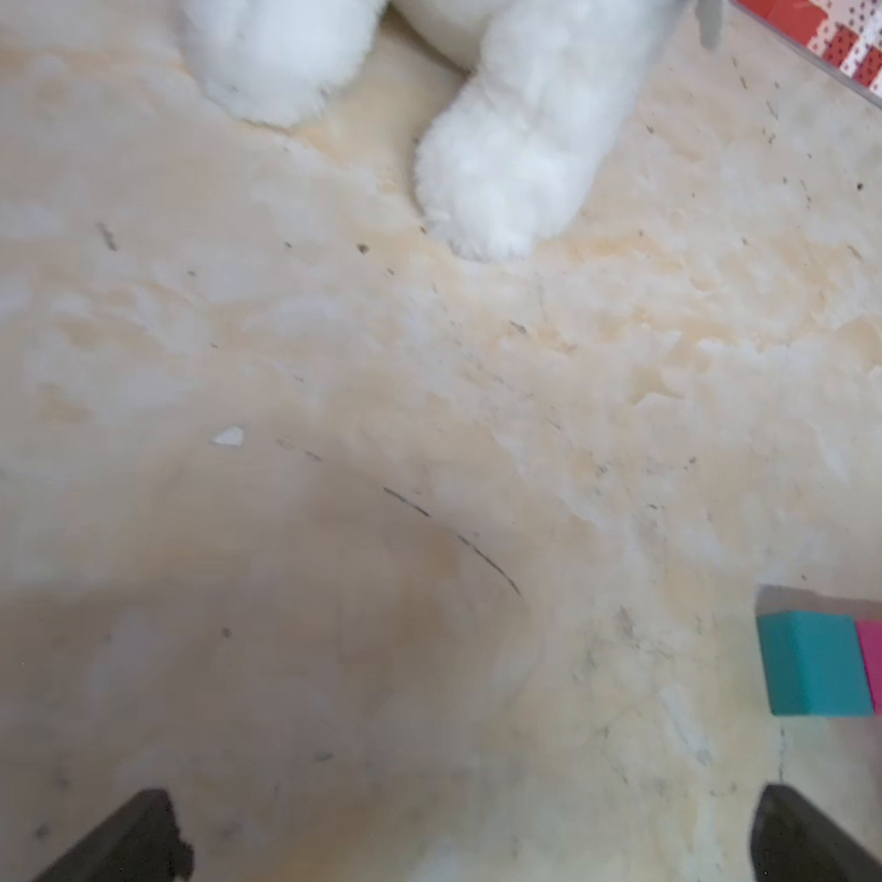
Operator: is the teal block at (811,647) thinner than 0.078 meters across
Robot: Yes.
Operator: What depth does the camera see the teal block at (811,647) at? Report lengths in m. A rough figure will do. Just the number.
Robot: 0.19
